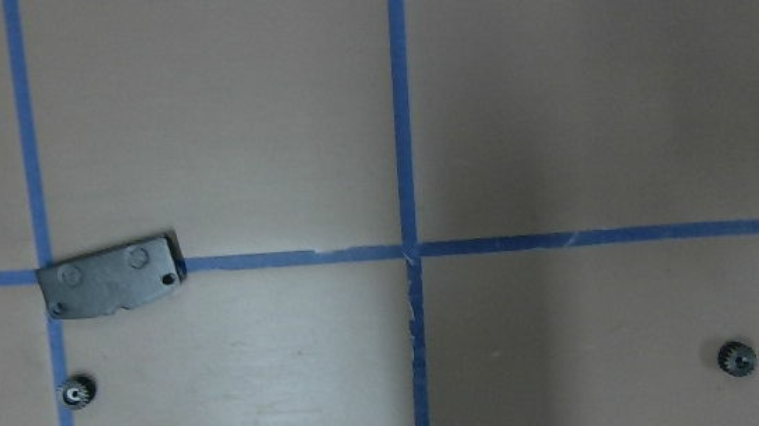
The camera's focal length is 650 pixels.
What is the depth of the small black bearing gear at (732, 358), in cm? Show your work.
Real size ≈ 2.2 cm
Edge pixels: (719, 358), (756, 358)
Apparent size = 756 - 719 = 37 px
Depth = focal length · real size / apparent size = 650 · 2.2 / 37 = 38.6 cm
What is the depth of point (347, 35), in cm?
35.9
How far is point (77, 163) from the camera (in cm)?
37.0
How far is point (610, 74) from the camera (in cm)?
36.2
